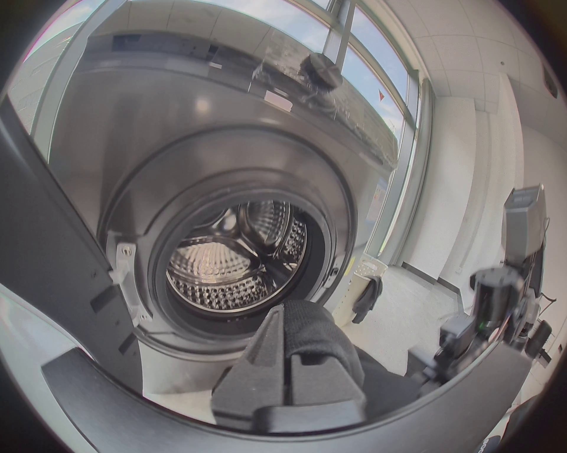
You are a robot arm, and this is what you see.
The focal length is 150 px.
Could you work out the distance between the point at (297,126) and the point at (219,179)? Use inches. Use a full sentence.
The point at (297,126) and the point at (219,179) are 4.5 in apart.
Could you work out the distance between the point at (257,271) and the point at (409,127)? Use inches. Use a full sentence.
The point at (257,271) and the point at (409,127) are 100.4 in apart.
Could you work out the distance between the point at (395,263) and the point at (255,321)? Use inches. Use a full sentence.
The point at (395,263) and the point at (255,321) are 91.6 in apart.
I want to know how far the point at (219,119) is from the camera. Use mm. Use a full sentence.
The z-distance from the camera to the point at (219,119) is 128 mm.
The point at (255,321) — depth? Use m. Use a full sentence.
Measured from the camera, the point at (255,321) is 0.325 m away.
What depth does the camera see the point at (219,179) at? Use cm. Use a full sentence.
The depth of the point at (219,179) is 15.9 cm.
